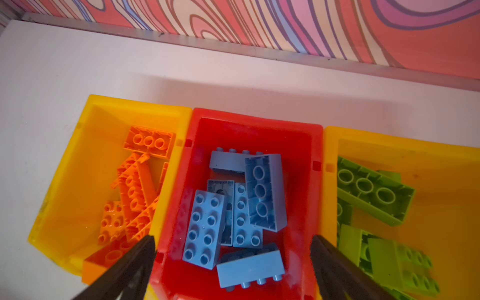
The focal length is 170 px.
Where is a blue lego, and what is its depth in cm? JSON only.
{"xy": [247, 266], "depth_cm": 15.7}
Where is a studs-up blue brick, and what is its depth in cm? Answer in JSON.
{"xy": [205, 227], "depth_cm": 16.5}
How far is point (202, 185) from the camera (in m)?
0.191
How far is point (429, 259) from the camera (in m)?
0.139
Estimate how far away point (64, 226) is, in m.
0.187
